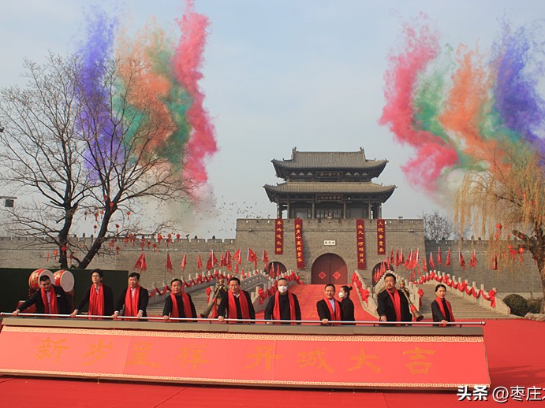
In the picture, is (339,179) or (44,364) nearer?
(44,364)

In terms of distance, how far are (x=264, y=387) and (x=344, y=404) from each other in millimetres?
835

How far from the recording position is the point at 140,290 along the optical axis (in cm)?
606

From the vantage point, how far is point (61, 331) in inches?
218

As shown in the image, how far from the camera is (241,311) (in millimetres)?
6011

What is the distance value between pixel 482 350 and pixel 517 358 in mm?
3239

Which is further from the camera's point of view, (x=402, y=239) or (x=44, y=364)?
(x=402, y=239)

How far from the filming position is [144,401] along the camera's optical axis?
454cm

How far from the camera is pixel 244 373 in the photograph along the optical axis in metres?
4.98

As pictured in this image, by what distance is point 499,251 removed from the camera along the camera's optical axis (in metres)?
15.1

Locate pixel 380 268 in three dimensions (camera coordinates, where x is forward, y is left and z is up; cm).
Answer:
(3103, -623, -375)

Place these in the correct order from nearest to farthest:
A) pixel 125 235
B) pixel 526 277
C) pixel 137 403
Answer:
pixel 137 403
pixel 125 235
pixel 526 277

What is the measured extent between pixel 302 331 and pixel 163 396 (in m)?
1.35

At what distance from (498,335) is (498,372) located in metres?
5.08

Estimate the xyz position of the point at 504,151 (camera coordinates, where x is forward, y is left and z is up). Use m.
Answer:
(14.61, -6.34, 1.43)

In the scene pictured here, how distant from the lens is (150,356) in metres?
5.25

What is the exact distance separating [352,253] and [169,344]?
1054 inches

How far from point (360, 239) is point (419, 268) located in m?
3.65

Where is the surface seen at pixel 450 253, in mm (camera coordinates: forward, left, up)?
(31103, -10344, -2862)

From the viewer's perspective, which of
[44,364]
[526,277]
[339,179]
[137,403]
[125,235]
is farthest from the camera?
[339,179]

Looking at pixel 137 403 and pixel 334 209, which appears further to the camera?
pixel 334 209

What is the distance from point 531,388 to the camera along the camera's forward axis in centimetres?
513

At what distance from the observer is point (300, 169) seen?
118 feet
